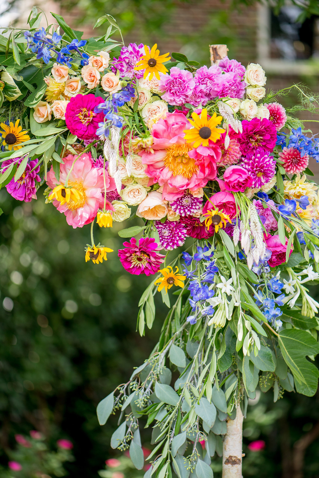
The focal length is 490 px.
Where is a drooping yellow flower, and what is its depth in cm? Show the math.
Pixel: (204, 129)
Endpoints: (186, 141), (222, 116)
Span in pixels = sqrt((222 - 186)**2 + (141 - 116)**2) = 44 px
Actual span ~ 6.8 cm
Depth = focal length * actual span / span in pixels = 490 * 6.8 / 44 = 75.7 cm
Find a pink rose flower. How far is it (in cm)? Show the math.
Pixel: (276, 249)
Endpoints: (270, 234), (280, 263)
Span in pixels = sqrt((280 - 270)**2 + (263 - 234)**2) = 31 px
Actual span ~ 5.4 cm
Depth = focal length * actual span / span in pixels = 490 * 5.4 / 31 = 85.4 cm
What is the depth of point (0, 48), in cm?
83.4
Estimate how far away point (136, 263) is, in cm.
87.6
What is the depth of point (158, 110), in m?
0.840
